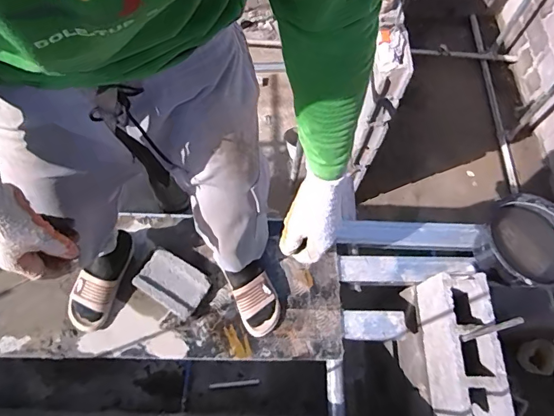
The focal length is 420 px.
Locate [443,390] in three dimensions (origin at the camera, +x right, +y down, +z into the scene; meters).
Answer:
(0.409, 0.441, 1.061)

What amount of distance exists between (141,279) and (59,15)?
101.0 centimetres

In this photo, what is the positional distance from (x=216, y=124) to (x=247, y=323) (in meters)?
0.746

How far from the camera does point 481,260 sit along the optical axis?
49.34 inches

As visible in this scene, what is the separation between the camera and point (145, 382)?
2.429 m

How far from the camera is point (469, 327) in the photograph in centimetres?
102.7

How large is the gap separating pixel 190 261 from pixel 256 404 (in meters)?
1.472

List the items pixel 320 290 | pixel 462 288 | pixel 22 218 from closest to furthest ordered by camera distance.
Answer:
pixel 22 218 → pixel 462 288 → pixel 320 290

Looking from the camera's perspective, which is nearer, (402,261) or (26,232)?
(26,232)

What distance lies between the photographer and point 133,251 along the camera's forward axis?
1215mm

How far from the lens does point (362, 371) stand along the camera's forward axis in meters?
1.939

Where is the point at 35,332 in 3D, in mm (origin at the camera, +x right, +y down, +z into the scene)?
(-637, 322, 1144)

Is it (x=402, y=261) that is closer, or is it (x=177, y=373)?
(x=402, y=261)

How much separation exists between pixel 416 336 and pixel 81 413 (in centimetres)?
189.4

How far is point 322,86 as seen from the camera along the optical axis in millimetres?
393

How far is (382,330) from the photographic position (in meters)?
1.193

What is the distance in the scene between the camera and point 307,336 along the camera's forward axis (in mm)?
1171

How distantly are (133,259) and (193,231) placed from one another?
0.604 feet

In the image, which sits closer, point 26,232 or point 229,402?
point 26,232

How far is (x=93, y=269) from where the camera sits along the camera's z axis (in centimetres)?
114.6

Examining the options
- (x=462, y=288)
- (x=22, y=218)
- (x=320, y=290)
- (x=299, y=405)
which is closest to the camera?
(x=22, y=218)

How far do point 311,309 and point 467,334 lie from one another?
398 millimetres

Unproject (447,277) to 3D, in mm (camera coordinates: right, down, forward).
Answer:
(438, 174, 1091)
